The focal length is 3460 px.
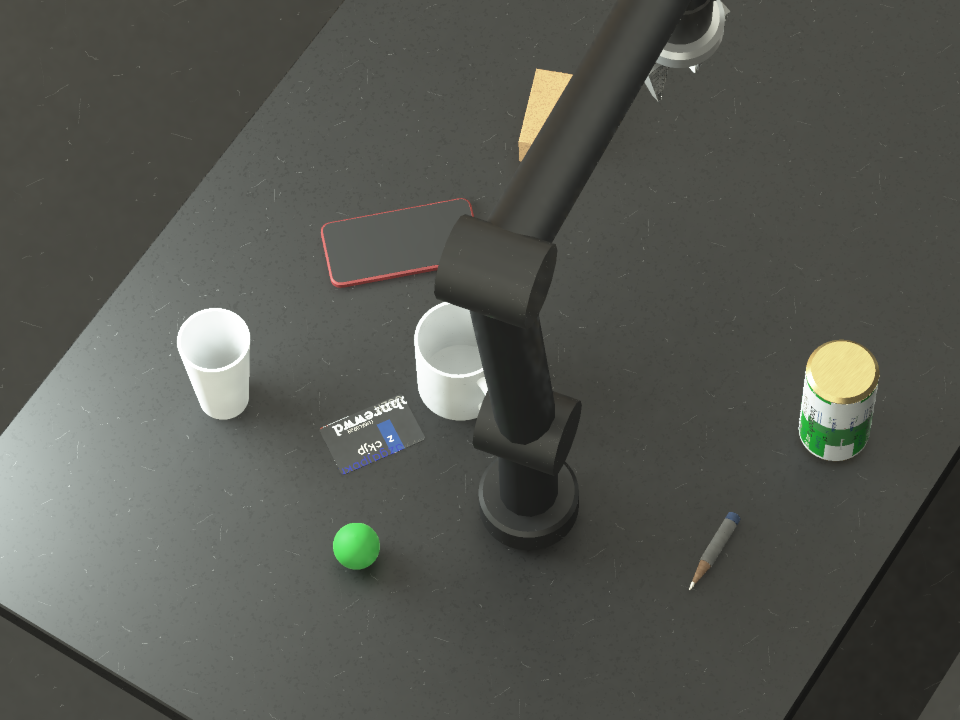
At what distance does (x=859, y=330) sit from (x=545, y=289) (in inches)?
25.06

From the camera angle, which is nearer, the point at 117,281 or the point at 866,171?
the point at 866,171

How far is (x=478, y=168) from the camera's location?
3371mm

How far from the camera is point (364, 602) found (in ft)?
10.338

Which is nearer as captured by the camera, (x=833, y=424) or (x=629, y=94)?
(x=629, y=94)

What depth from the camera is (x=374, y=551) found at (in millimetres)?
3142

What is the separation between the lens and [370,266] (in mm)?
3311

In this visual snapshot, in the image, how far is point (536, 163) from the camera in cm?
274.0

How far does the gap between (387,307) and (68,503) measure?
0.358 metres

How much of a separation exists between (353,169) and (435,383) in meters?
0.290

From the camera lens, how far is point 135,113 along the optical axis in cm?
440.8

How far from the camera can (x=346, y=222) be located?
10.941 feet

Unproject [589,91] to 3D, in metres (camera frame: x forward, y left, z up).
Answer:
(2.785, -0.088, 0.216)

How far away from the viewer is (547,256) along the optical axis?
2.683 metres

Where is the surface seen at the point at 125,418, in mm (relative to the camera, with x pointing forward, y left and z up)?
(3247, 333, -55)

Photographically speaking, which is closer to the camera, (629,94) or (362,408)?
(629,94)

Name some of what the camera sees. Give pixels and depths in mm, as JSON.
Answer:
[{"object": "mug", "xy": [449, 363], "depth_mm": 3263}, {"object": "can", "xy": [838, 400], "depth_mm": 3104}]

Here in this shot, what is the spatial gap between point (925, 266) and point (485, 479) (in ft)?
1.593
